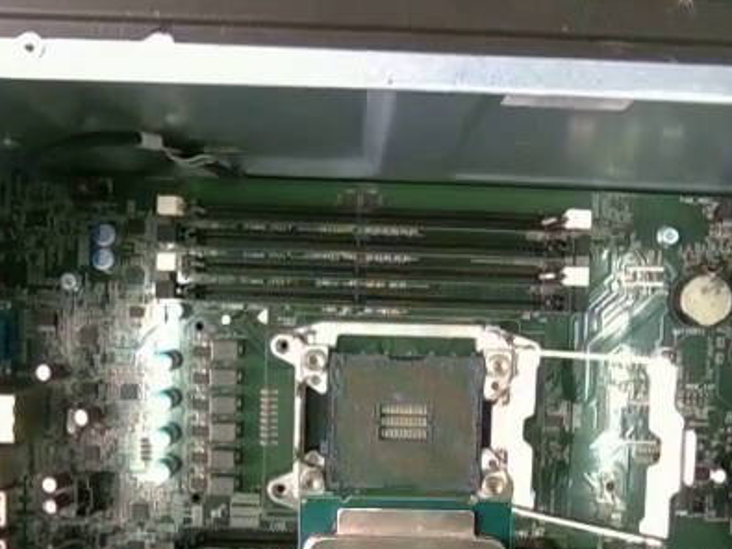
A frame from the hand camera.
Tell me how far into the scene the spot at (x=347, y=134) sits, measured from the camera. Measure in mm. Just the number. 230
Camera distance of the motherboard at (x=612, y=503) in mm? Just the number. 281
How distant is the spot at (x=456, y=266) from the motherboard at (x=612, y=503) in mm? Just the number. 112
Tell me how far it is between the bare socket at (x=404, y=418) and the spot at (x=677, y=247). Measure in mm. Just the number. 125
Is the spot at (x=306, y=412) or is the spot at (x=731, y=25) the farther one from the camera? spot at (x=306, y=412)
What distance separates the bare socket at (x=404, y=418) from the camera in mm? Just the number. 279
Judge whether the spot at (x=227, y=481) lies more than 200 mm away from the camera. yes
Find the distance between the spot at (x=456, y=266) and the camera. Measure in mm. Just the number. 282
